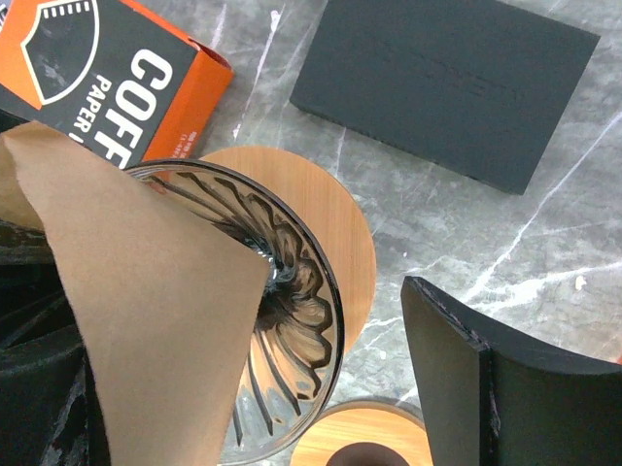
What's the depth of pixel (x=62, y=384) in this frame? Don't use digits.
Seven centimetres
So which is further, pixel (x=88, y=183) or pixel (x=454, y=233)?
Pixel (x=454, y=233)
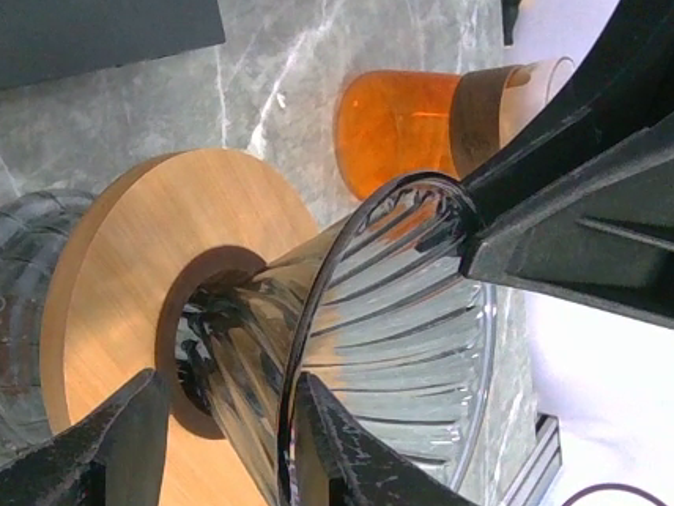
What's the depth of pixel (x=408, y=305) in this frame? Don't use digits.
Nineteen centimetres
So which is further, pixel (x=589, y=59) or pixel (x=531, y=498)?
Pixel (x=531, y=498)
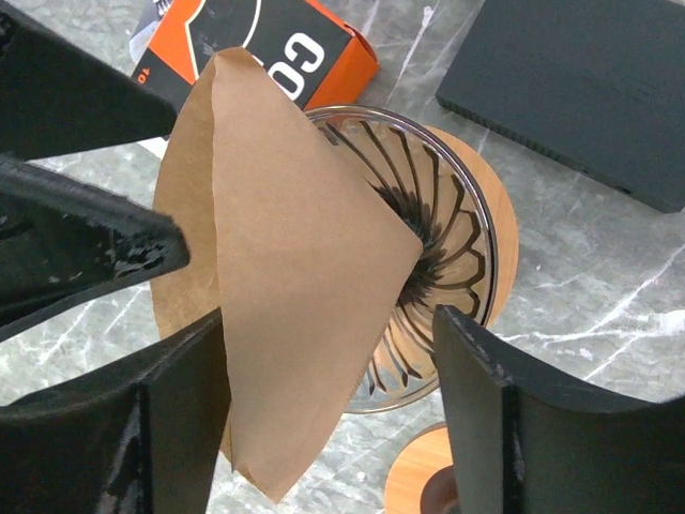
What's the depth of pixel (x=506, y=346) in this frame? Don't use digits.
Ten centimetres
So which is further, pixel (x=109, y=152) or pixel (x=587, y=357)?
Pixel (x=109, y=152)
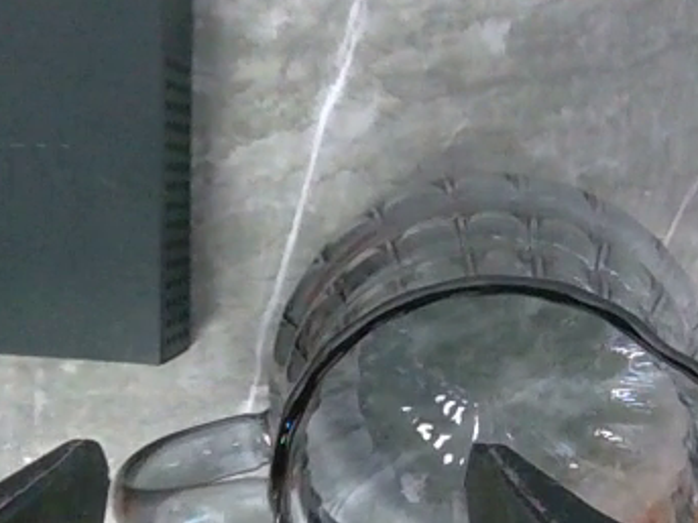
What's the depth of pixel (x=190, y=267) in this frame? Don't use digits.
Twenty-five centimetres
